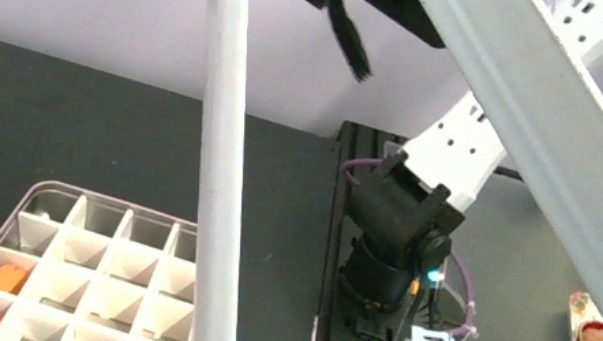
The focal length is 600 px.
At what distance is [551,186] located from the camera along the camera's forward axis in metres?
0.092

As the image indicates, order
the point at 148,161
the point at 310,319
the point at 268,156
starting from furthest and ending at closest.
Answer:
the point at 268,156 → the point at 148,161 → the point at 310,319

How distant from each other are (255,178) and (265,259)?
0.130m

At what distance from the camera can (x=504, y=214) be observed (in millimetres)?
784

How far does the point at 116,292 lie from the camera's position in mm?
459

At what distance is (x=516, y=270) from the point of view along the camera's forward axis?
2.316 ft

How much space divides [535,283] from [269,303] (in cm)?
31.6

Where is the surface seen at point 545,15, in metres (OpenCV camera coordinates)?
(0.034, -0.022, 0.094)

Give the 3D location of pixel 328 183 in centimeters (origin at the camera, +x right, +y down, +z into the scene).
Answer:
(2.9, 1.6, 73.5)

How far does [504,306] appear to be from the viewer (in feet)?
2.142

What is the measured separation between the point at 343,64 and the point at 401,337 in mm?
386

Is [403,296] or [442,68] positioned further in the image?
[442,68]

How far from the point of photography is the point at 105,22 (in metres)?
0.802

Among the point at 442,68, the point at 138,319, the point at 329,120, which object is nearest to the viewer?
the point at 138,319

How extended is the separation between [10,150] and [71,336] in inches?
11.36

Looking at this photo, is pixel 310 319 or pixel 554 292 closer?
pixel 310 319

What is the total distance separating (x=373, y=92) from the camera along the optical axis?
2.724 feet

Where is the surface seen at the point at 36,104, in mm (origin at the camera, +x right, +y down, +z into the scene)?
(-324, -82, 689)

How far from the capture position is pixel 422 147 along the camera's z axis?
520 mm

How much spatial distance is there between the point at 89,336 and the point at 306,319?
213 mm

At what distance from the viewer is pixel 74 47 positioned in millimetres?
828

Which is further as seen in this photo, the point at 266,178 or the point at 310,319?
the point at 266,178

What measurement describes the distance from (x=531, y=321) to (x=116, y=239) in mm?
431
